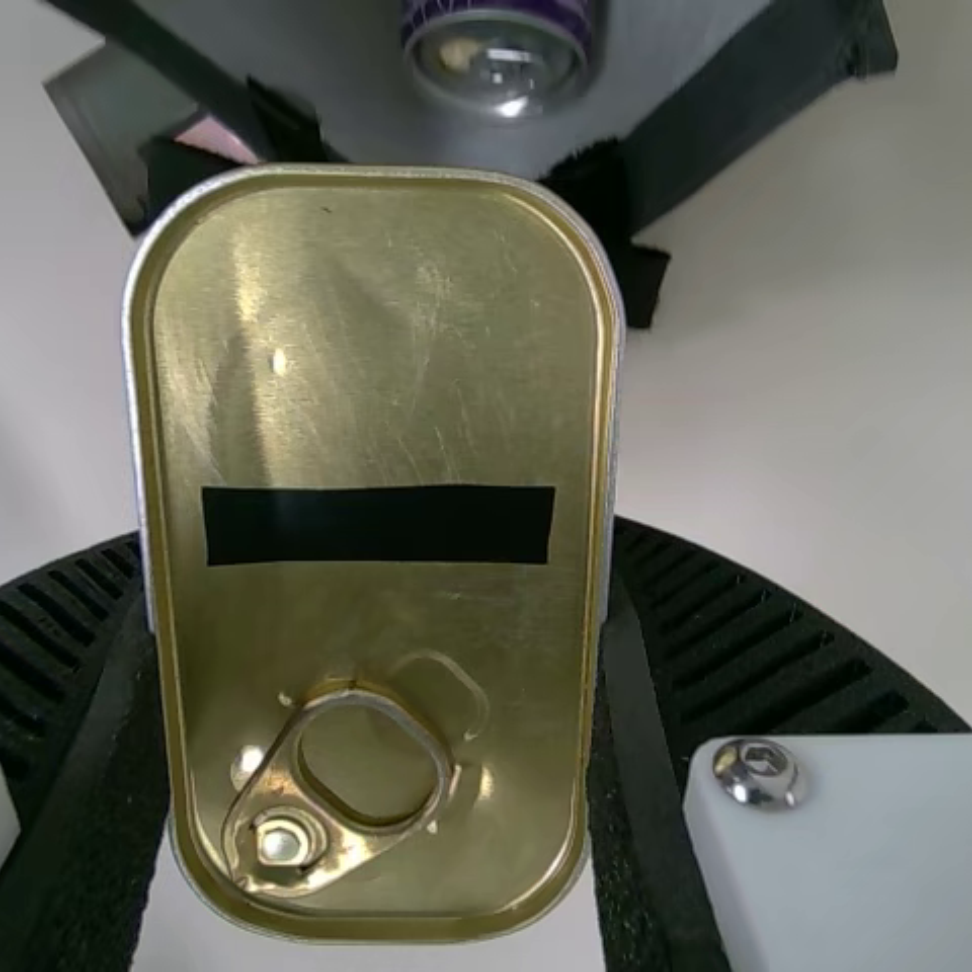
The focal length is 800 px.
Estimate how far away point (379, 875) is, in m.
0.098
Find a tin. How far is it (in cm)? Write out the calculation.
Pixel: (371, 353)
Endpoints: (146, 553), (606, 553)
Size in pixels = 606 − 146 = 460 px
Physical size ≈ 5.3 cm
Distance = focal length × physical size / size in pixels = 800 × 5.3 / 460 = 9.2 cm
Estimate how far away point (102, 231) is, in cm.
28.7
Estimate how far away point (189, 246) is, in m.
0.085
